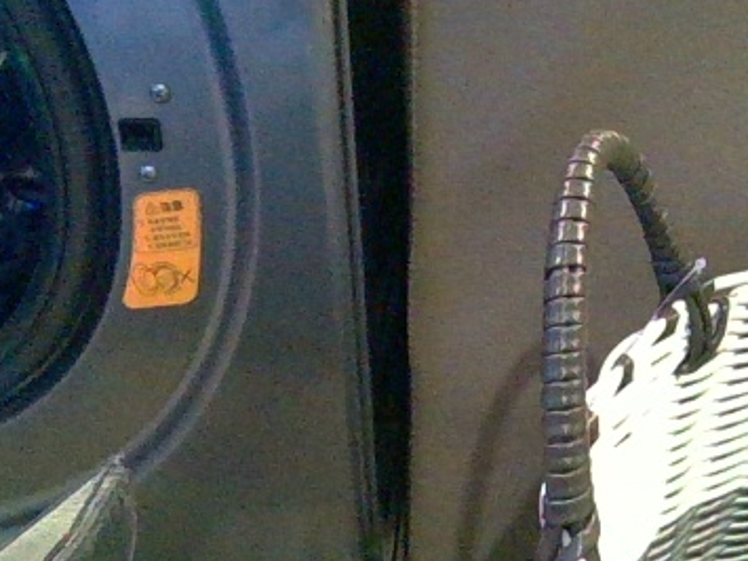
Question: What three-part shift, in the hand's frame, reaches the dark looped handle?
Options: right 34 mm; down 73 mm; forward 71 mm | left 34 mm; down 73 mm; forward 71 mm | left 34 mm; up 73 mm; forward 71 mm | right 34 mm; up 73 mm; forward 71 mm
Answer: right 34 mm; down 73 mm; forward 71 mm

